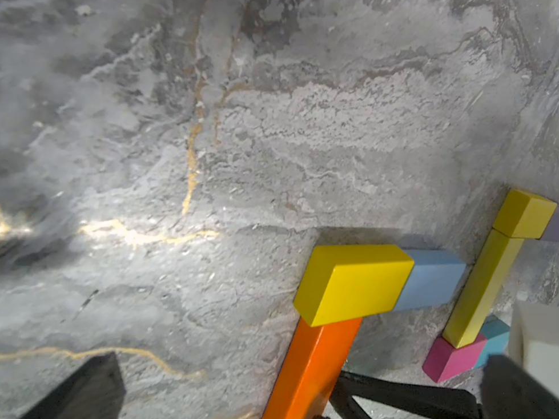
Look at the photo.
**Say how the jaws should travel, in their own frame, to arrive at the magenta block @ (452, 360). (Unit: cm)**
Right: 11.5 centimetres, down: 16.8 centimetres, forward: 13.4 centimetres

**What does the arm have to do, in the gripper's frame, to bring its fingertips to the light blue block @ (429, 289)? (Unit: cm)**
Right: 7.3 centimetres, down: 7.0 centimetres, forward: 10.2 centimetres

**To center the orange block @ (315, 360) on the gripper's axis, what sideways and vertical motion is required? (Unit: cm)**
Right: 0.7 centimetres, down: 7.1 centimetres

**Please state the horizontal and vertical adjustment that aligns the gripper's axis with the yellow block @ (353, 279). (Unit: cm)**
Right: 2.3 centimetres, down: 3.1 centimetres

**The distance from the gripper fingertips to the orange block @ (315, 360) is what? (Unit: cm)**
9.3 centimetres

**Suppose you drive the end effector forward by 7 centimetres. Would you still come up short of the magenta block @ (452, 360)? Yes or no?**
Yes

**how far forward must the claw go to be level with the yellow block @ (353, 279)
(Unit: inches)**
2.6 inches

